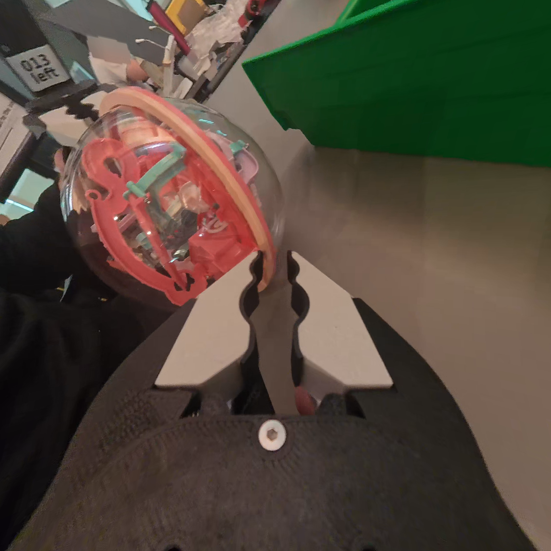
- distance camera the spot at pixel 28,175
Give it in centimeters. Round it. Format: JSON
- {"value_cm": 413}
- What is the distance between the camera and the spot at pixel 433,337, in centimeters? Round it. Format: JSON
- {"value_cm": 13}
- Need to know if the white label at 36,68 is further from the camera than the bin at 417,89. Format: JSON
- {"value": true}
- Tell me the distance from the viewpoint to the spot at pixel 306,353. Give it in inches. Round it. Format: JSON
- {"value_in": 3}
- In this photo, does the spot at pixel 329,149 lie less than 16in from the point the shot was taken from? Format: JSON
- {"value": true}
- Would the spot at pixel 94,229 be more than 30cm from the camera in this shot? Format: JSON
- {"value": false}
